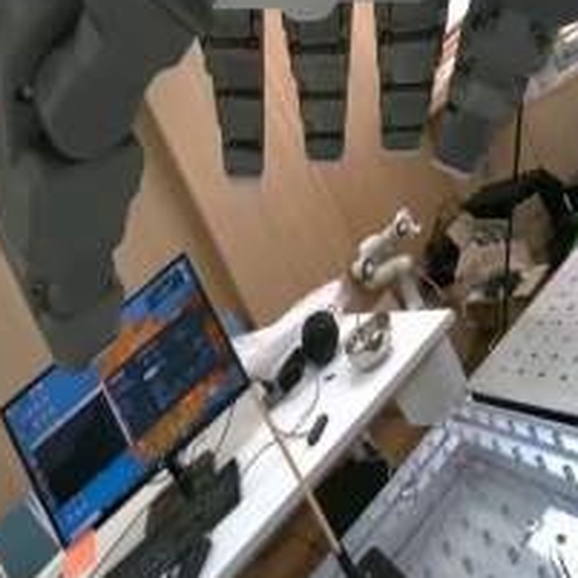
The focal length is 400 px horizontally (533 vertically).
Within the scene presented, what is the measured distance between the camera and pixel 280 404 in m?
1.07

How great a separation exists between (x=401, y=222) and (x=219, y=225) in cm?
129.2

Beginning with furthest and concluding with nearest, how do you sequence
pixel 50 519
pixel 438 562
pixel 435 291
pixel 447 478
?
pixel 435 291, pixel 50 519, pixel 447 478, pixel 438 562

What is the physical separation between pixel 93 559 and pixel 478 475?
91.4 centimetres

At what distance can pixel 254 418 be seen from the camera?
1.10 metres

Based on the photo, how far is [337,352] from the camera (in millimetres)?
1088

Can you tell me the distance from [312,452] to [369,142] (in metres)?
2.68

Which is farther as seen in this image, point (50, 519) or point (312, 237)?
point (312, 237)

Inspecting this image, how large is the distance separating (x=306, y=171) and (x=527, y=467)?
2640mm

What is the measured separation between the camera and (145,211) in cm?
274.2

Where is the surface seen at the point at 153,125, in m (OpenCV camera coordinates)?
(-0.964, -0.881, 2.782)

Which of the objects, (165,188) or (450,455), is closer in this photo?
(450,455)

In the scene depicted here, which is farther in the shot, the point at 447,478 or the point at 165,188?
the point at 165,188

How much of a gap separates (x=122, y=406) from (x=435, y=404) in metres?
0.76

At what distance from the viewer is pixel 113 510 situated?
98.3 centimetres

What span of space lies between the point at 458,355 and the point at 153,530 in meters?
1.78

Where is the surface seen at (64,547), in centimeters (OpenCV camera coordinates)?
(-55.1, 47.9, 96.0)

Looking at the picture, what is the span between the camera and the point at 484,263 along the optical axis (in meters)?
2.24

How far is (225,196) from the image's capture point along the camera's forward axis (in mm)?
2651

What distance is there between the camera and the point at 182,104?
8.685 ft

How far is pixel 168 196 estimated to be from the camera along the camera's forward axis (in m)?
2.80

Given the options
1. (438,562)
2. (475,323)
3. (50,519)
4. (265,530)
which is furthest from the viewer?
(475,323)

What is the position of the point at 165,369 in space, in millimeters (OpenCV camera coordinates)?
(-322, 158, 1025)
